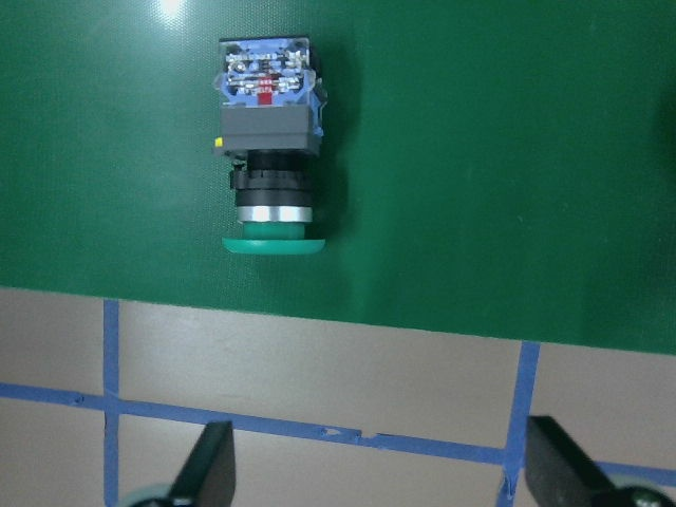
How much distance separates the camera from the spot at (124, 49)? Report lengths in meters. 0.205 meters
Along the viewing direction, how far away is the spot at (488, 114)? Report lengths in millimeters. 191 millimeters
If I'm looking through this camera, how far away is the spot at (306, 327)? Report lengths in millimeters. 287 millimeters
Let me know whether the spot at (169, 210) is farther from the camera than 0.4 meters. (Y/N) N
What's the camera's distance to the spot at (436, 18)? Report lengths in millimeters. 188 millimeters
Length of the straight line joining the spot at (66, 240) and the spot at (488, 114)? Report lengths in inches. 7.4 inches
